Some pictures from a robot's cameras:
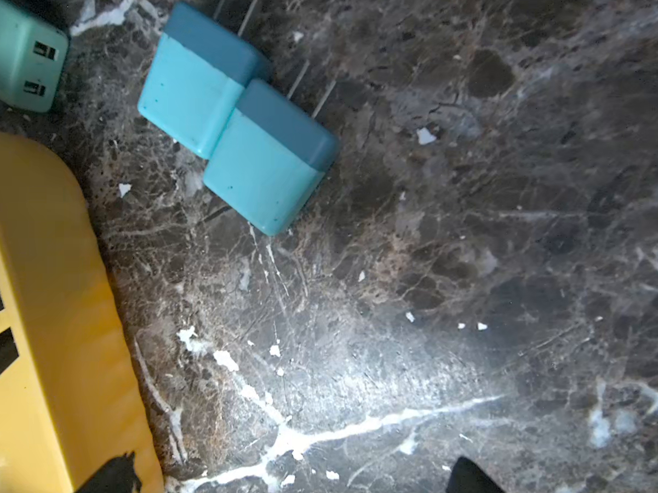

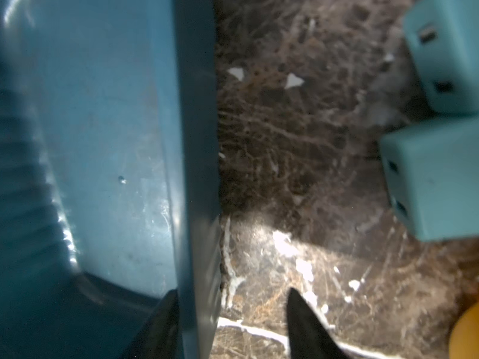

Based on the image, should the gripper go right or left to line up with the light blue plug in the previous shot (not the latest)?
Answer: Left.
